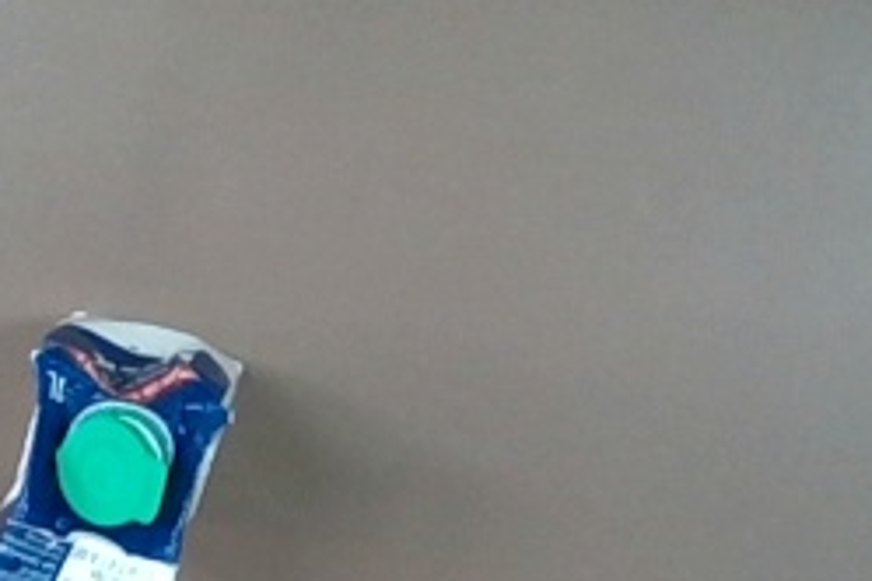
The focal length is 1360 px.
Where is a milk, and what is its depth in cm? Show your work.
Pixel: (106, 488)
Edge pixels: (21, 452), (197, 501)
Span in the image = √((197 − 21)² + (501 − 452)²) = 183 px
Real span ≈ 5.2 cm
Depth = focal length × real span / span in the image = 1360 × 5.2 / 183 = 38.6 cm
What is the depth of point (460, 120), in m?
0.56
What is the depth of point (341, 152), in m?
0.56
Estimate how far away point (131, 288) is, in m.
0.57
